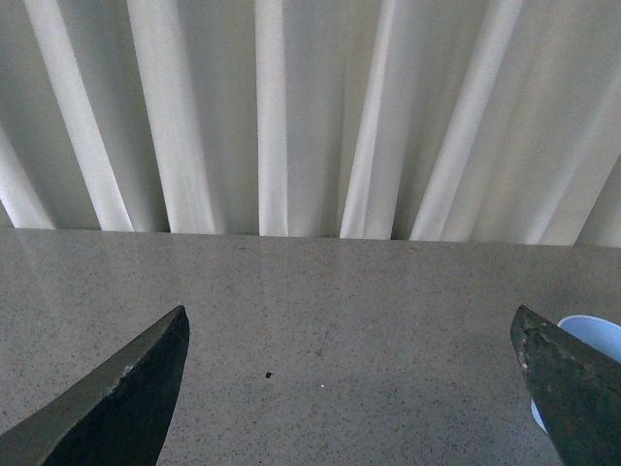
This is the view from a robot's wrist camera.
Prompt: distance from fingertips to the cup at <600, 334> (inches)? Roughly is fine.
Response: roughly 14 inches

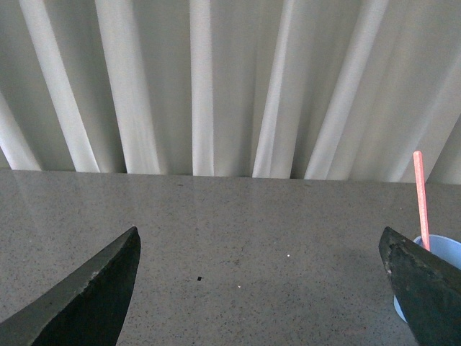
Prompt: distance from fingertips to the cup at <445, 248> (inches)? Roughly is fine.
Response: roughly 14 inches

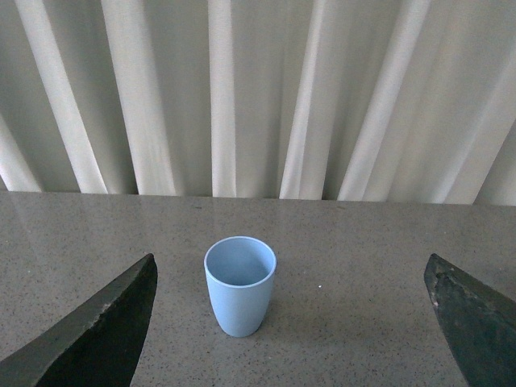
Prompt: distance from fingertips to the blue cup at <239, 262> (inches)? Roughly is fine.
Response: roughly 12 inches

